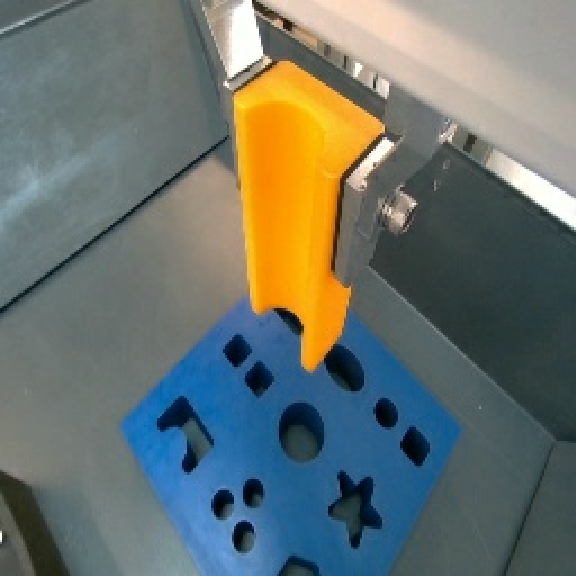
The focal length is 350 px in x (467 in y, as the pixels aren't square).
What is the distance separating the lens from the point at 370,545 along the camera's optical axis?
0.283 metres

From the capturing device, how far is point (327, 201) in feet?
0.372

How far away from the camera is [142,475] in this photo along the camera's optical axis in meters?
0.348

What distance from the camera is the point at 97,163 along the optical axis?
1.536 ft

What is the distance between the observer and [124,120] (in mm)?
473

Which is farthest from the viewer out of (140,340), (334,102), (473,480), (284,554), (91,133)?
(91,133)

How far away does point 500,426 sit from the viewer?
0.378 meters

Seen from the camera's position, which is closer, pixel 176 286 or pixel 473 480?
pixel 473 480

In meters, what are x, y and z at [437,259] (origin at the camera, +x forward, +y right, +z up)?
(0.390, 0.174, 0.023)

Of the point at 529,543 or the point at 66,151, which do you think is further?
the point at 66,151

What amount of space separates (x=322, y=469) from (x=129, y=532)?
18.7 cm

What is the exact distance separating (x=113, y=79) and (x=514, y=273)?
0.491m

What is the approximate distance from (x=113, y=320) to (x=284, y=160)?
1.177 ft

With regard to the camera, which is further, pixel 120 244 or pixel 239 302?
pixel 120 244

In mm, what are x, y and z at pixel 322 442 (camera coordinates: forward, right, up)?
(326, 38, -108)

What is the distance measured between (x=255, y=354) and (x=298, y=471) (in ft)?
0.310

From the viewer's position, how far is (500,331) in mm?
370

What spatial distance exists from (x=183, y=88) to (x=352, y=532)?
0.480 m

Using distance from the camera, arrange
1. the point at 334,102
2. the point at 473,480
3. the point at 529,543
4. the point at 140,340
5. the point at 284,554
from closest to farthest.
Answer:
1. the point at 334,102
2. the point at 284,554
3. the point at 529,543
4. the point at 473,480
5. the point at 140,340

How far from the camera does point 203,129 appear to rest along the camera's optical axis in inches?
21.81

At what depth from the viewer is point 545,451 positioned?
368mm

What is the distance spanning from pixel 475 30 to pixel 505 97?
0.011 metres

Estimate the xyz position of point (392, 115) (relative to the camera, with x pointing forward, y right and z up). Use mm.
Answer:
(101, 32, 37)
